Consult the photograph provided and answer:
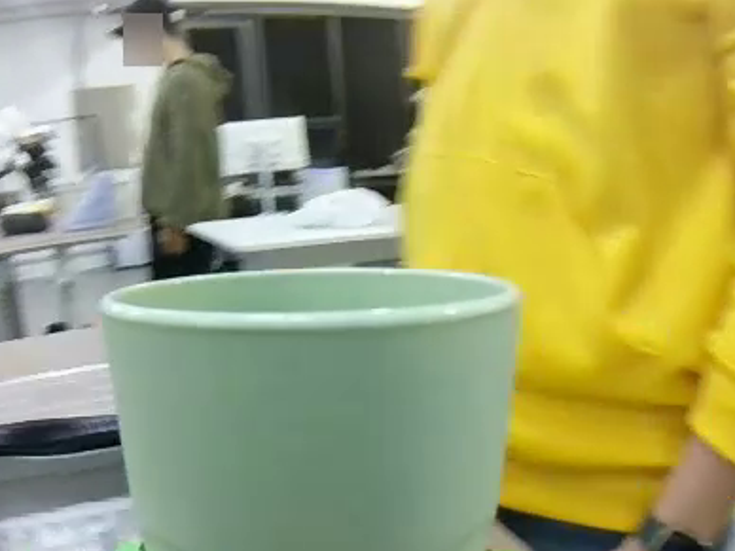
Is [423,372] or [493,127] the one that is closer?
[423,372]

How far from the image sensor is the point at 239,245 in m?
1.851

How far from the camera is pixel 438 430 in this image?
96mm

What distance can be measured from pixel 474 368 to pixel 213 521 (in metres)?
0.045

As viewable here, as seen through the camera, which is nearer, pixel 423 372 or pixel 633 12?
pixel 423 372

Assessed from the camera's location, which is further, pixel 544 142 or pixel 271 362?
pixel 544 142

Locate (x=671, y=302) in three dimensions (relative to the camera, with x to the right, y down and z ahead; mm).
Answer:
(209, 13, 439)

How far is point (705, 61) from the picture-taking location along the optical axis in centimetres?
41.7

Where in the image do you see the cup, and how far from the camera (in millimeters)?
[311, 497], 93 millimeters

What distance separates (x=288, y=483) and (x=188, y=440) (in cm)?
1.6

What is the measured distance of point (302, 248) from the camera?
6.148 ft

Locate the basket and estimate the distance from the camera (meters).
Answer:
(29, 544), 0.370 meters

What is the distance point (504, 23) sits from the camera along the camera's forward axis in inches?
19.66

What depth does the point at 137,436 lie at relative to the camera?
101 millimetres

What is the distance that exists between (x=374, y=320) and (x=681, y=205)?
42.1 centimetres

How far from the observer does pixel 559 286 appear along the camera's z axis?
0.476 metres

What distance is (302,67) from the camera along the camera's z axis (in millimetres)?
6021

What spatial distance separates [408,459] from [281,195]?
17.762 feet

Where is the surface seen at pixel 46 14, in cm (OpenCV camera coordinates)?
(-259.0, -227.6, 502.0)
